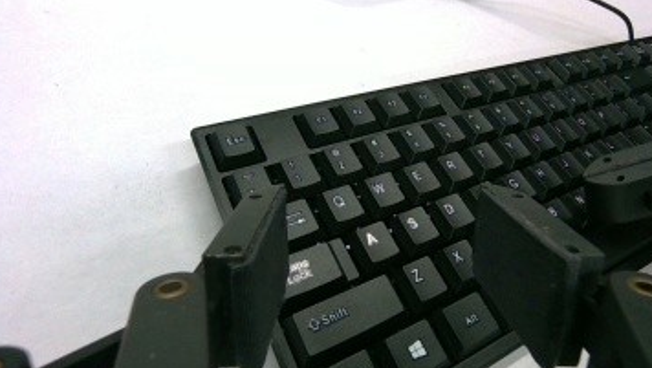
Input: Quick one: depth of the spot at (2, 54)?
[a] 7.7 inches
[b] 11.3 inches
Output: [a]
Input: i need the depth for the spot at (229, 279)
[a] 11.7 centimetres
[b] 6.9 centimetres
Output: [b]
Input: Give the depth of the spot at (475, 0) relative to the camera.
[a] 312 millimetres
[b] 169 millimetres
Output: [a]
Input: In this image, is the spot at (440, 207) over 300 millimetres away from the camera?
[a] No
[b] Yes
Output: [a]
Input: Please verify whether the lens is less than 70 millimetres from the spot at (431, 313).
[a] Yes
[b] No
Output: [b]
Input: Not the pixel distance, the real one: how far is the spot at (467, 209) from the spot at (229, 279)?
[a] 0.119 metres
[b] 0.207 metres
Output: [a]
